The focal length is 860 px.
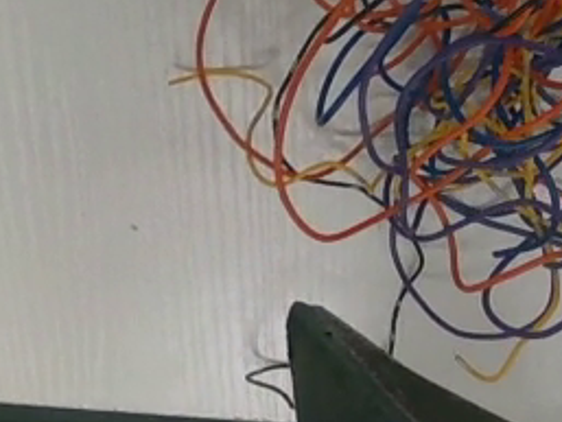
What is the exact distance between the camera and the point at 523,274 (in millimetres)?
284

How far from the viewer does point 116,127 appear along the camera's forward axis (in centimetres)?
26.6

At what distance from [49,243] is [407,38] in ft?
0.447

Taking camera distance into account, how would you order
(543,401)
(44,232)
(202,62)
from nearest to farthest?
(202,62) < (44,232) < (543,401)

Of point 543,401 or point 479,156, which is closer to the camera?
point 479,156

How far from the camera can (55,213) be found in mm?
282

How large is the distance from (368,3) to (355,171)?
0.187 ft

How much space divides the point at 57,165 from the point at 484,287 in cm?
14.2

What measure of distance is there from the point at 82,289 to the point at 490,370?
143 mm

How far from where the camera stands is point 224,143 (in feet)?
0.876

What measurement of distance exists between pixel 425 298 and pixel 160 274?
0.088 meters

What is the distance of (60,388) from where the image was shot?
320 mm

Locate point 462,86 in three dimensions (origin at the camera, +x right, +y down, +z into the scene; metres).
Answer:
(0.045, -0.032, 0.227)

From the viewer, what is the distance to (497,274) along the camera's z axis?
28.0 cm

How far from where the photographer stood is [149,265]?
29.1 cm

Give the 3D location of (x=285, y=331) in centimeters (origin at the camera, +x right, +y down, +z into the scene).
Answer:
(0.1, 4.2, 30.1)

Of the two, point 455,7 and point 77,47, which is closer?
point 455,7

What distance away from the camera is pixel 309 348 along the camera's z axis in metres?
0.137

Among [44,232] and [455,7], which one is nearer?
[455,7]

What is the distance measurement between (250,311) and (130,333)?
46 mm

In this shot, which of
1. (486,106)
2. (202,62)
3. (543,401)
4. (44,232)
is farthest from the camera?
(543,401)

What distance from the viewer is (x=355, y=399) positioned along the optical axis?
0.108 meters

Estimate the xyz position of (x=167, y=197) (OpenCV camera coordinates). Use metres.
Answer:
(-0.037, -0.004, 0.277)
